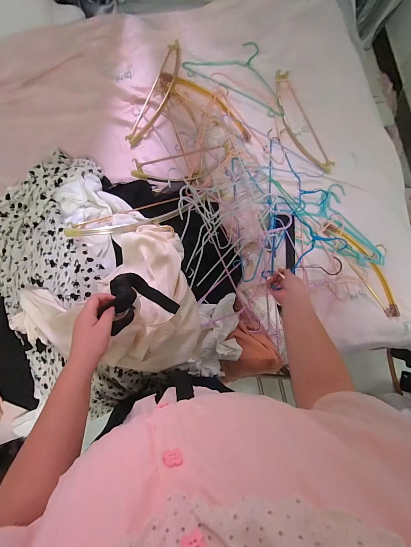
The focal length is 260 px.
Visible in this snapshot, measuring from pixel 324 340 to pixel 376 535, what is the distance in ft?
1.08

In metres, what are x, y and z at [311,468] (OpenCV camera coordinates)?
(0.081, 0.150, 0.201)

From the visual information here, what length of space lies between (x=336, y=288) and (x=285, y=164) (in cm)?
43.9

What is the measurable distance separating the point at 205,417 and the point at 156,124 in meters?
0.88

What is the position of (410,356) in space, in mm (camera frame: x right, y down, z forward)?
(992, 401, 1272)

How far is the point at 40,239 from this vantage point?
27.29 inches

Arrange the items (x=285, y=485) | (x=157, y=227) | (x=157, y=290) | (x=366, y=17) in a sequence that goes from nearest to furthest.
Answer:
1. (x=285, y=485)
2. (x=157, y=290)
3. (x=157, y=227)
4. (x=366, y=17)

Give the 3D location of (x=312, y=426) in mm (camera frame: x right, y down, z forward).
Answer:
(97, 139, 238)

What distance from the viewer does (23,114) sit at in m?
0.87

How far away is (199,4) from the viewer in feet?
2.86

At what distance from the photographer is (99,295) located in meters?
0.43

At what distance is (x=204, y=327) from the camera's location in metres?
0.69

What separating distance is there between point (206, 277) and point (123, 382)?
0.35 meters

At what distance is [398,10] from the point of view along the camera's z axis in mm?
1120

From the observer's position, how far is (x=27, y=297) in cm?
65.6

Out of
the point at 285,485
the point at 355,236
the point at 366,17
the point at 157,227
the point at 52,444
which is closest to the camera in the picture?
the point at 285,485

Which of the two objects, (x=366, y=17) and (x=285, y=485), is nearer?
(x=285, y=485)

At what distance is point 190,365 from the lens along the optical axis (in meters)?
0.69

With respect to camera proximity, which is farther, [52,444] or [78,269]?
[78,269]

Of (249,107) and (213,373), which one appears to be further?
(249,107)

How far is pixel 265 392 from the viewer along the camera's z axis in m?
1.20

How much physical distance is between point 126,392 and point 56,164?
683 mm

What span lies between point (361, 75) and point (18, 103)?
3.652 feet
